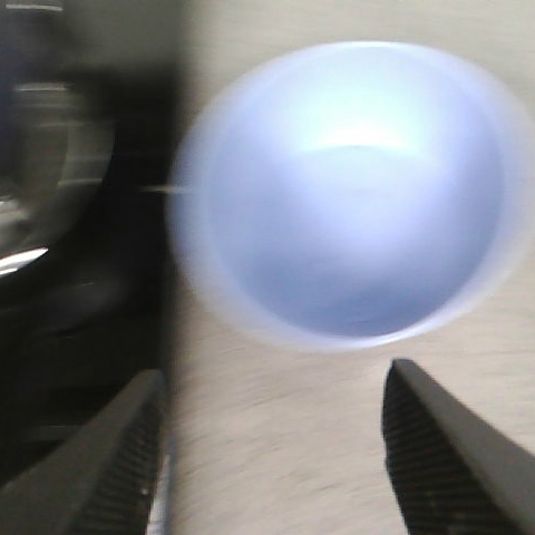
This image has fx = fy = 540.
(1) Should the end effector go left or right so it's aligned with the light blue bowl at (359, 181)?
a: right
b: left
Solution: a
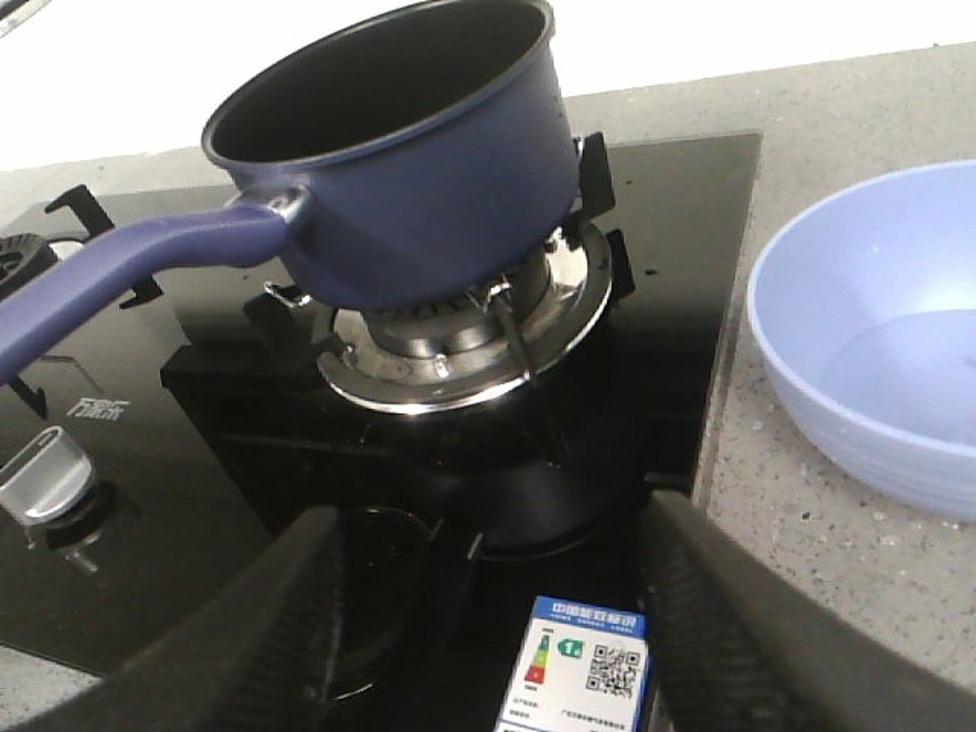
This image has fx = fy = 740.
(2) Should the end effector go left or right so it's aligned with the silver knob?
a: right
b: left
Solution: b
